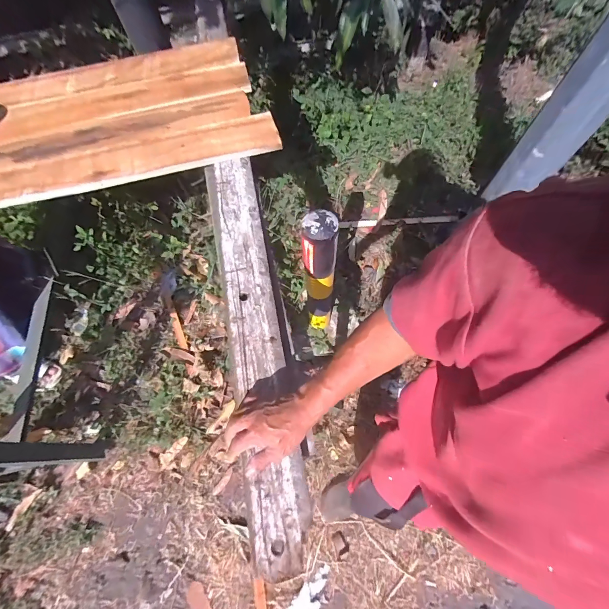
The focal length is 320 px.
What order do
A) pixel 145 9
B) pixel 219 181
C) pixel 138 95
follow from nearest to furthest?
pixel 219 181
pixel 138 95
pixel 145 9

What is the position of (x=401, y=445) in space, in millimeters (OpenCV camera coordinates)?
(158, 225, 516)

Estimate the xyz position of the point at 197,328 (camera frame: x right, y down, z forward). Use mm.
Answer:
(-483, 102, 1469)

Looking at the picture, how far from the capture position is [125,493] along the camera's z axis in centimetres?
123.1

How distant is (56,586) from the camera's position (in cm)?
115.6

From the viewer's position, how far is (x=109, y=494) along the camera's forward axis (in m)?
1.231

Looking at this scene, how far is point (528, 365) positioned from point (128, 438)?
4.671 ft

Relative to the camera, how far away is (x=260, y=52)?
6.602ft

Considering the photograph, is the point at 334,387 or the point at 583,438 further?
the point at 334,387

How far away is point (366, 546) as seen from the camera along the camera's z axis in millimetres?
1178

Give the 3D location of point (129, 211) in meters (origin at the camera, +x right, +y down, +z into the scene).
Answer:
(-0.898, -0.488, 1.645)

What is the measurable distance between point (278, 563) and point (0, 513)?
1.318m

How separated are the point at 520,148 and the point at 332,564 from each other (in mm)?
1645

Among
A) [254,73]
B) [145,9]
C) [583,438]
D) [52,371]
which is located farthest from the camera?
[254,73]

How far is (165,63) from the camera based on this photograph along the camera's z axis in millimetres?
904

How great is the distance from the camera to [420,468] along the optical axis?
0.474 metres

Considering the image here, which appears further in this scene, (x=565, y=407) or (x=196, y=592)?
(x=196, y=592)

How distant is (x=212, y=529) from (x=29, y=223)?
156.7 centimetres

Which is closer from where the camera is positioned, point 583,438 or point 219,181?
point 583,438

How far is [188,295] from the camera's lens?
1.524 m

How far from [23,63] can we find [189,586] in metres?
2.822

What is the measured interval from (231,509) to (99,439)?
57.4 cm

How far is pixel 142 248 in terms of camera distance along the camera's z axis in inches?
65.42
